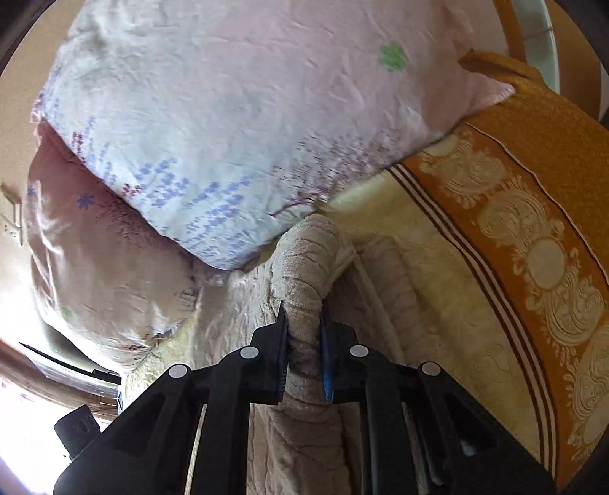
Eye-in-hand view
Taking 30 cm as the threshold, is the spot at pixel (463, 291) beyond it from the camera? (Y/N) N
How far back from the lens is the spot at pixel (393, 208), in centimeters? ~19.9 cm
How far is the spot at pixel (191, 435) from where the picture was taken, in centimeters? ~4.8 cm
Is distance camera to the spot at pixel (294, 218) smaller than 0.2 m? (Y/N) N
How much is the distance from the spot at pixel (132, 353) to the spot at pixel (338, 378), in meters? ~0.478 m
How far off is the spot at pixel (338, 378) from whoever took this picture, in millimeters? ~67 mm
